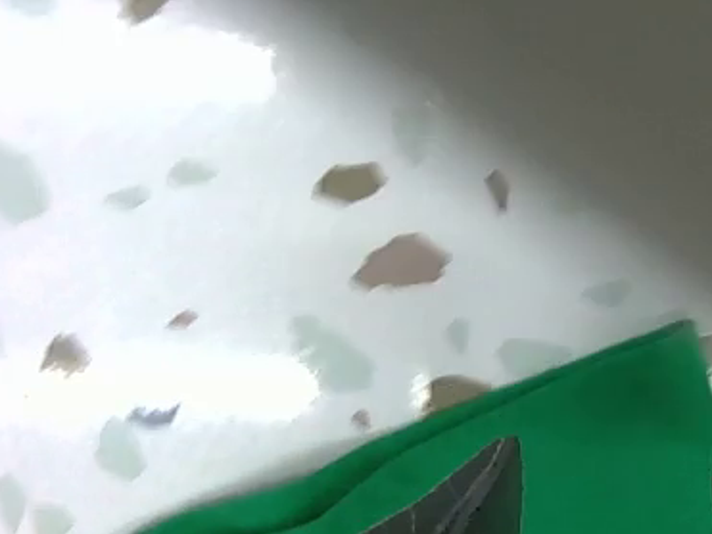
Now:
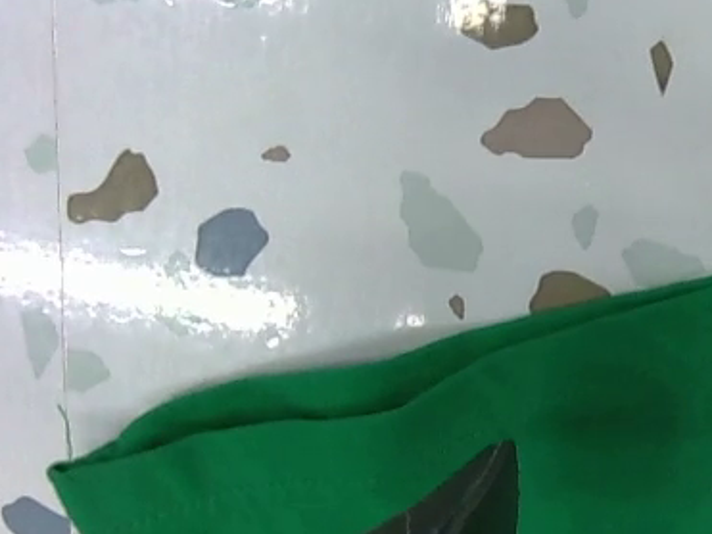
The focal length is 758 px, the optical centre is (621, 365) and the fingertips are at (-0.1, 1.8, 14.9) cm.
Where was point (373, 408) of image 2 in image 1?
[297, 521]
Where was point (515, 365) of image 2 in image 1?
[417, 466]
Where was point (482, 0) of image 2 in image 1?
[334, 166]
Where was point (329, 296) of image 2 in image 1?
[248, 429]
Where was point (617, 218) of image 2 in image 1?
[485, 324]
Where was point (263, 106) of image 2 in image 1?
[164, 283]
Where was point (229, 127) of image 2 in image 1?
[139, 304]
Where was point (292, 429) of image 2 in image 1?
out of view
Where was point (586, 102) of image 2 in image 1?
[439, 232]
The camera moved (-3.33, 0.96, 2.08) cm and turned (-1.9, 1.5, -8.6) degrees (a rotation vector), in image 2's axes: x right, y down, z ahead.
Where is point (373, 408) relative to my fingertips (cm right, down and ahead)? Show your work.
Match in image 1: (297, 521)
Lens distortion: small
With the camera's turn undone = (297, 521) rotated by (1.9, -1.5, 8.6) degrees = (257, 445)
Parallax in x = 257 - 373 = -116 px
Pixels from centre = 257 - 621 = -364 px
Depth = (focal length * move right - pixels from centre * move ahead) / parallax = (758 * (-3.33) - (-364) * 2.08) / (-116) = (-2524.14 - (-757.12)) / (-116) = -1767.02 / (-116) = 15.2 cm
Right of the camera = (x - centre x) * depth / focal length = (373 - 621) * 15.2 / 758 = -5.0 cm
Down from the camera = (y - centre y) * depth / focal length = (408 - 365) * 15.2 / 758 = 0.9 cm
From the fingertips = (right, down, depth) - fingertips = (-5.0, 0.9, 15.2) - (-0.1, 1.8, 14.9) = (-4.9, -0.9, 0.3) cm
Is that point where the fingertips would close? maybe
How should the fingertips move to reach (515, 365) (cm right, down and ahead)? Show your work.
Match in image 1: (417, 466)
Lens distortion: small
With the camera's turn undone = (417, 466) rotated by (1.9, -1.5, 8.6) degrees = (385, 408)
Parallax in x = 385 - 515 = -130 px
Pixels from centre = 385 - 621 = -236 px
Depth = (focal length * move right - pixels from centre * move ahead) / parallax = (758 * (-3.33) - (-236) * 2.08) / (-130) = (-2524.14 - (-490.88)) / (-130) = -2033.26 / (-130) = 15.6 cm
Right of the camera = (x - centre x) * depth / focal length = (515 - 621) * 15.6 / 758 = -2.2 cm
Down from the camera = (y - centre y) * depth / focal length = (365 - 365) * 15.6 / 758 = 0.0 cm
From the fingertips = (right, down, depth) - fingertips = (-2.2, 0.0, 15.6) - (-0.1, 1.8, 14.9) = (-2.1, -1.8, 0.7) cm
Is that point where the fingertips would close? no
